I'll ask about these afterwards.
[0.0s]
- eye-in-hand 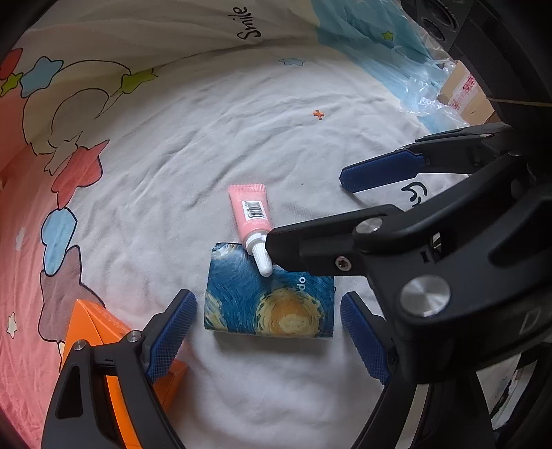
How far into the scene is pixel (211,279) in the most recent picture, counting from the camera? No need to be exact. 10 centimeters
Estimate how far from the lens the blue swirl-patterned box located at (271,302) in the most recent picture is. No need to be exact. 9 centimeters
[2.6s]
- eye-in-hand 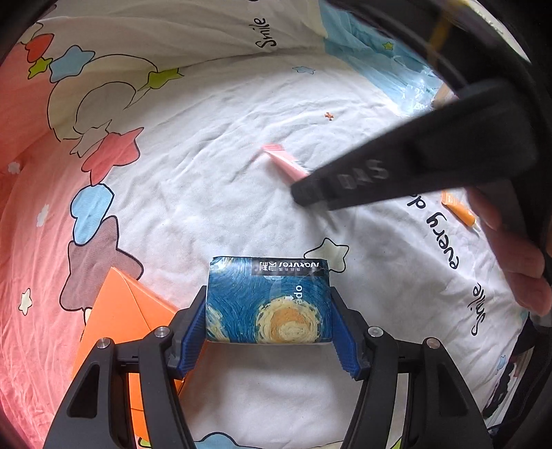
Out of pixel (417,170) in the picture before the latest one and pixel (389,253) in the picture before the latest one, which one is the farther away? Pixel (417,170) in the picture before the latest one
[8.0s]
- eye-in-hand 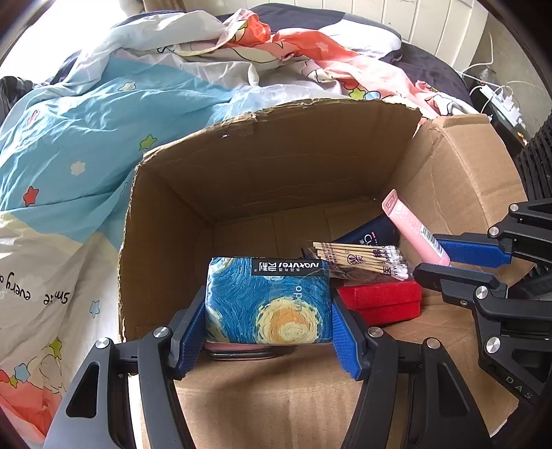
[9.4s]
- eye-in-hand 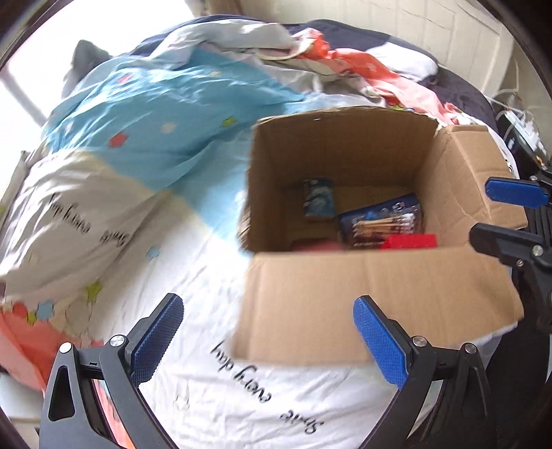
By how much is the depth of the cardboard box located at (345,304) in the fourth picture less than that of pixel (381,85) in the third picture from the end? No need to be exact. 14 centimeters
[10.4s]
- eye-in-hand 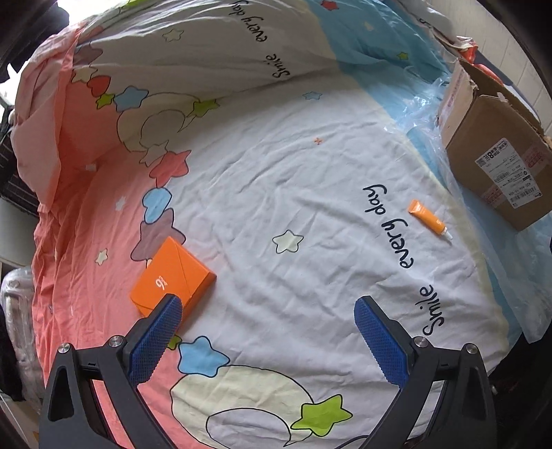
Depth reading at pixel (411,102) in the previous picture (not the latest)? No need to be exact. 31 centimeters
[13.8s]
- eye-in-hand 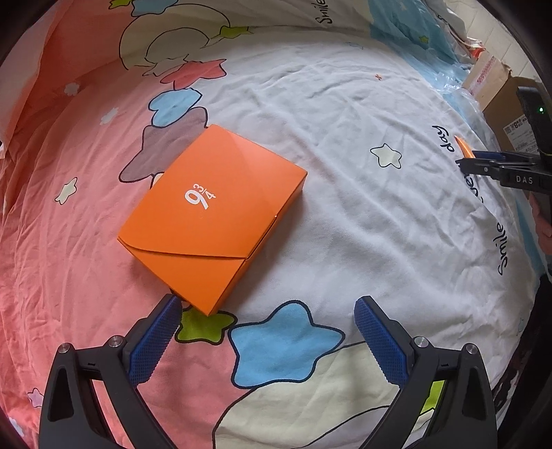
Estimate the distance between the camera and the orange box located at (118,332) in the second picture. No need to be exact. 10 centimeters
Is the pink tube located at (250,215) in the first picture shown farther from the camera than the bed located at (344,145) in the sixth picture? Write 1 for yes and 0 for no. 0
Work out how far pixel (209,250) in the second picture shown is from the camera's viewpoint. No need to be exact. 14 centimeters
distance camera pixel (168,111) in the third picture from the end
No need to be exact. 30 centimeters
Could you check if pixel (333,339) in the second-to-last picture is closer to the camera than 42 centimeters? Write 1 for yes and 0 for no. 1
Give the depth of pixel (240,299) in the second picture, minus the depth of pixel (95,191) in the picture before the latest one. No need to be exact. -23 centimeters
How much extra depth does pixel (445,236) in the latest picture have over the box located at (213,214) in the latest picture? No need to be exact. 2 centimeters
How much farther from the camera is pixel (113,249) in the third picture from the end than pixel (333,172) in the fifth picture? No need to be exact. 8 centimeters
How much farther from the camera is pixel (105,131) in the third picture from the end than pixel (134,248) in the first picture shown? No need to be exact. 13 centimeters
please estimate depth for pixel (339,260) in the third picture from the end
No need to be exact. 14 centimeters
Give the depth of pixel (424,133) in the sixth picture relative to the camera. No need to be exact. 17 centimeters
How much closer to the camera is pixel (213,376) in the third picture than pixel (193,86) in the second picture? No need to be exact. 11 centimeters
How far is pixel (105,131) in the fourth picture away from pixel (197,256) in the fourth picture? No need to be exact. 28 centimeters
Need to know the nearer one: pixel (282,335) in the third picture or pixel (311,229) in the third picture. Pixel (282,335) in the third picture
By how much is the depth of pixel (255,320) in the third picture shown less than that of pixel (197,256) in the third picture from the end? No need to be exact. 25 centimeters
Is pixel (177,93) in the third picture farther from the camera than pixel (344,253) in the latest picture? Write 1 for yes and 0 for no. 1
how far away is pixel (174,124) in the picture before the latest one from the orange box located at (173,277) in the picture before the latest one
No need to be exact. 31 centimeters
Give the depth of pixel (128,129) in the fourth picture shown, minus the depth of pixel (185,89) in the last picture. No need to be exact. 10 centimeters
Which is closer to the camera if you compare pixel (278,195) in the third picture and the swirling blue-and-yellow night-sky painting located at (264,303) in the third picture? The swirling blue-and-yellow night-sky painting located at (264,303) in the third picture
